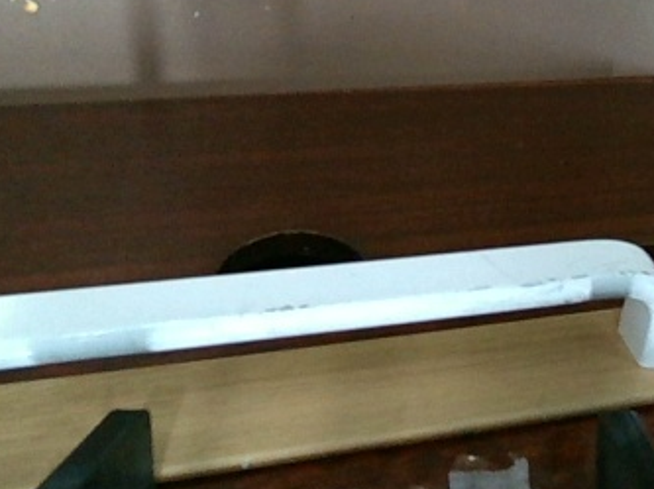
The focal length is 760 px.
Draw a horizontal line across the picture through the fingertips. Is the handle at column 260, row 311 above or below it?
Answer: Above.
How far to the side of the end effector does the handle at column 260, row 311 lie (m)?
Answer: 0.020 m to the left.
